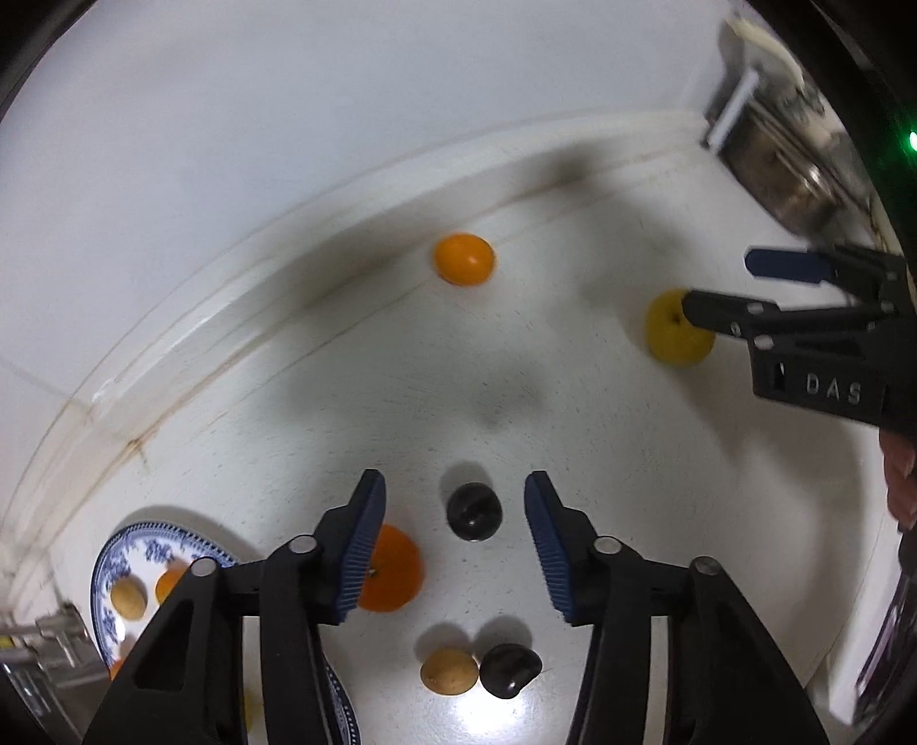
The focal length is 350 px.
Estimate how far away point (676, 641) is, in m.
0.051
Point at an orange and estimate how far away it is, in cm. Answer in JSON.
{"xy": [390, 568], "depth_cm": 13.0}
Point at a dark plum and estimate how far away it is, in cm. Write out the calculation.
Position in the image: (473, 510)
Opposite edges: (447, 521), (500, 503)
Size in pixels = √((500 - 447)² + (521 - 503)²) = 56 px
Real size ≈ 2.5 cm
Distance = focal length · real size / size in pixels = 350 · 2.5 / 56 = 15.6 cm
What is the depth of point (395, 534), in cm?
14.3
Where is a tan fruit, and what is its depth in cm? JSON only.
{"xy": [449, 671], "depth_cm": 12.2}
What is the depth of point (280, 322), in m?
0.194
